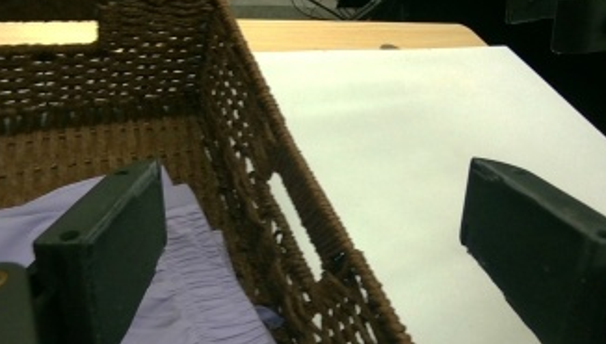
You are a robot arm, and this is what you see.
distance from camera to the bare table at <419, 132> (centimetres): 48.8
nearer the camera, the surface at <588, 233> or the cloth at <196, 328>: surface at <588, 233>
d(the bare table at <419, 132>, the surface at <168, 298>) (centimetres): 35.4
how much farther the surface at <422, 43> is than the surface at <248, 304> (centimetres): 44.1
